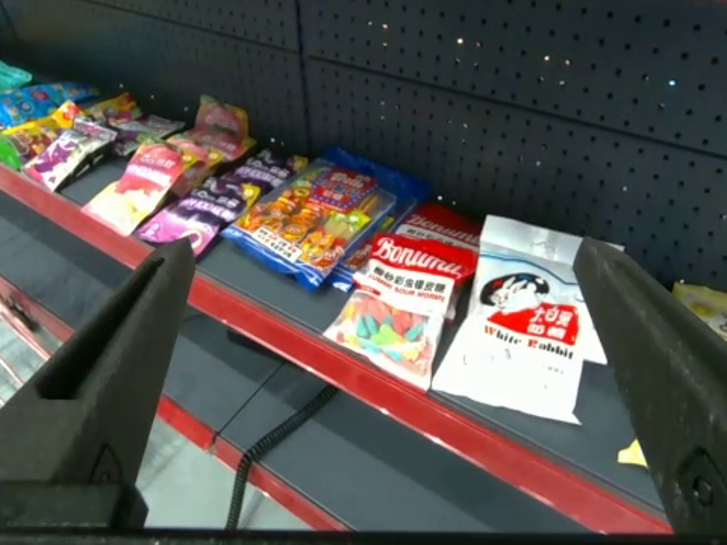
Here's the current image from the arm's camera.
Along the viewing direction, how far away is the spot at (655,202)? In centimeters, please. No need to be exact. 57 centimeters
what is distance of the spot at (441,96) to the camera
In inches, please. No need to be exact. 25 inches
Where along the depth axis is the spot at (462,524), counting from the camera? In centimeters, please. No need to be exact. 80 centimeters
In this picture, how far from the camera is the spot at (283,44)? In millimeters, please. 712 millimeters
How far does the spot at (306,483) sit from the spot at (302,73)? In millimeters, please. 665 millimeters
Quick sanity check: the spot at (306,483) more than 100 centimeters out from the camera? No
